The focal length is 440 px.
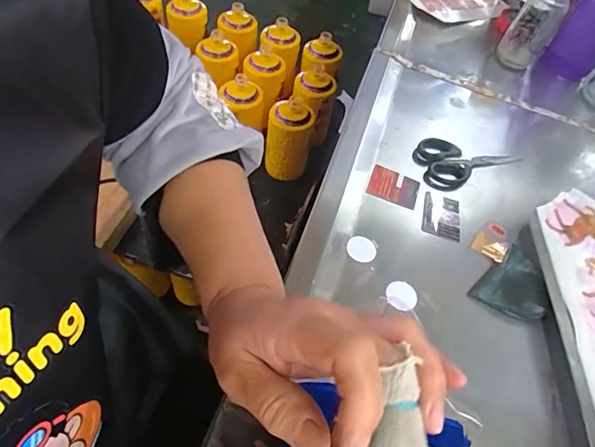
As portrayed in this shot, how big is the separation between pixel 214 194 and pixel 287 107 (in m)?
0.535

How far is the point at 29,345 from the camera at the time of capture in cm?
22.1

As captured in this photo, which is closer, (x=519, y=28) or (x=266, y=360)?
(x=266, y=360)

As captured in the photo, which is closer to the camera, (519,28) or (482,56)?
(519,28)

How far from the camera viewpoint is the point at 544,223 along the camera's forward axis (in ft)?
1.465

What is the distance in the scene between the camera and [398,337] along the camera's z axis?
0.208 m

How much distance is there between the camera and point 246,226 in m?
0.315

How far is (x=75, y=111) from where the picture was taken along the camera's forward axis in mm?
228

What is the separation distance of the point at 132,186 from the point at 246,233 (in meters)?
0.101

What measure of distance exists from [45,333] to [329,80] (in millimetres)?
768

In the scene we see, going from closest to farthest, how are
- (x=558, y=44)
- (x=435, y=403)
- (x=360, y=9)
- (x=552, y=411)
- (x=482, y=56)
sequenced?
1. (x=435, y=403)
2. (x=552, y=411)
3. (x=558, y=44)
4. (x=482, y=56)
5. (x=360, y=9)

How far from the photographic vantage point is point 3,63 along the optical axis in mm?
187

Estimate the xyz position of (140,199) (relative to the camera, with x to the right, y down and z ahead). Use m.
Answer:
(-0.121, -0.019, 0.340)

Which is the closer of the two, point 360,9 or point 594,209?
point 594,209

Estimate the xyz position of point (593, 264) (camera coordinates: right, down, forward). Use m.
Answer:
(0.295, 0.041, 0.439)

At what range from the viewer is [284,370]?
0.212 m

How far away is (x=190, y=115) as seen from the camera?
323mm

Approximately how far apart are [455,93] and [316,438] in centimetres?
50.5

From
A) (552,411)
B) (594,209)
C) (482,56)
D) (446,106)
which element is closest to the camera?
(552,411)

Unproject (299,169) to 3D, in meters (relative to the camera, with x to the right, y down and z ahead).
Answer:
(0.004, -0.109, 0.885)

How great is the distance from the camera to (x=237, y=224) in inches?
12.44

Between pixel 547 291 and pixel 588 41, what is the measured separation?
429 mm

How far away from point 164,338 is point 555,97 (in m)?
0.646
